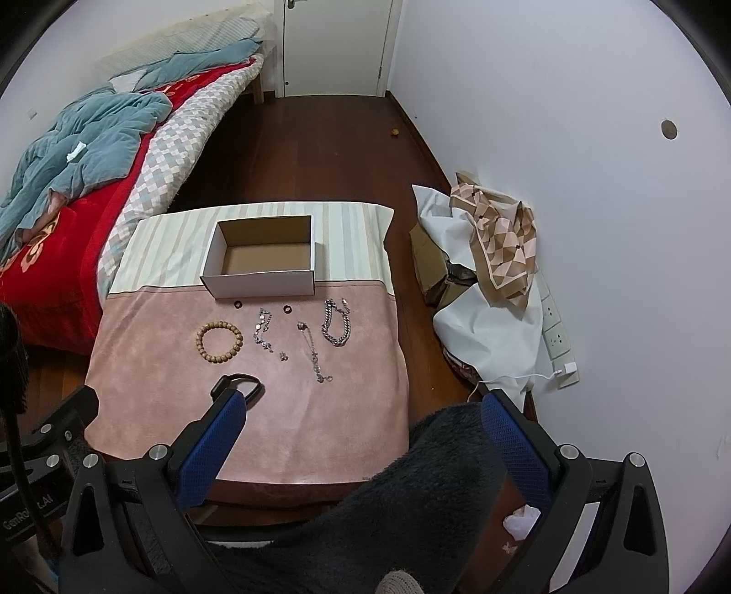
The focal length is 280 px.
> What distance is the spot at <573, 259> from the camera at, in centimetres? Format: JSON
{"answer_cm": 58.3}
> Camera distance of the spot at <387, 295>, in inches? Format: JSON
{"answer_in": 19.1}
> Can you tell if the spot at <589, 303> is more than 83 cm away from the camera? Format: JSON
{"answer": false}
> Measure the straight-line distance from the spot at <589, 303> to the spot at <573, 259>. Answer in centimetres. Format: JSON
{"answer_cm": 12.5}
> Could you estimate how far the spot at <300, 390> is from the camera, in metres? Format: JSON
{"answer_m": 0.382}
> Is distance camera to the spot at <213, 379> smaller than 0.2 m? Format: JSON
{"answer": false}
